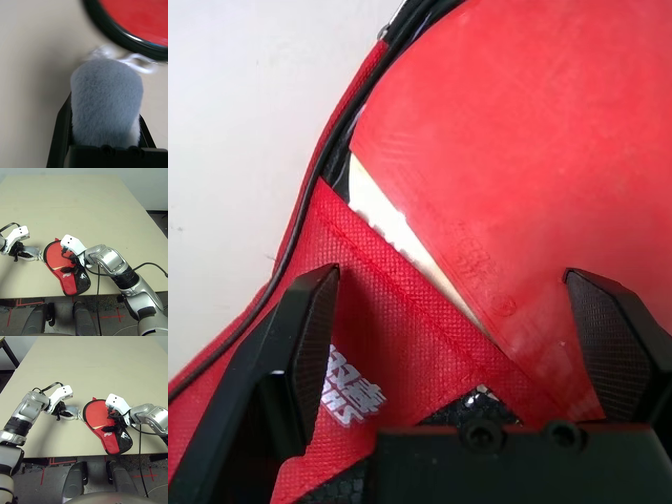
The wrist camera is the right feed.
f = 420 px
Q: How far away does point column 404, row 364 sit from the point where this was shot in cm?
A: Approximately 12.4 cm.
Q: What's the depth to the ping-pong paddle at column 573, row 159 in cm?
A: Approximately 12.4 cm.
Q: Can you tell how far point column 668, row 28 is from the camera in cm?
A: Approximately 11.9 cm.
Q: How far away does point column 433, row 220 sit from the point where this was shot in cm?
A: Approximately 12.9 cm.
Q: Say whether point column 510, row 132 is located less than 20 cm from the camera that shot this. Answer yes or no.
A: Yes.
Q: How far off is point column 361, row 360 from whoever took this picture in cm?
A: Approximately 12.6 cm.
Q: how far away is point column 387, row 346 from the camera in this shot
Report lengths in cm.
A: Approximately 12.5 cm.
